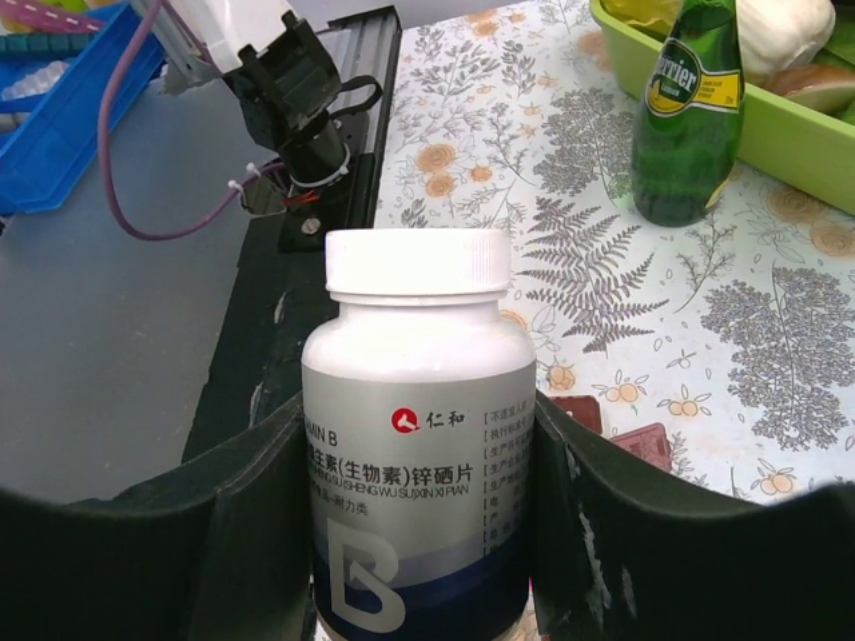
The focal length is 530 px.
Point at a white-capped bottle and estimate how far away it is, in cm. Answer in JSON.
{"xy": [420, 377], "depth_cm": 9.2}
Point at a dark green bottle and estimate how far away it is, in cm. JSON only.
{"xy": [690, 110], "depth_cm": 31.5}
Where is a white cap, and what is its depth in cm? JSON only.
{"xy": [369, 261], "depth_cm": 9.5}
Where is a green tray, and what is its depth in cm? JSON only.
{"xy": [799, 146], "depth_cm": 34.1}
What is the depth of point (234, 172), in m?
0.588
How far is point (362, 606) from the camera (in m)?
0.102
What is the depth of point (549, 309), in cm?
38.7
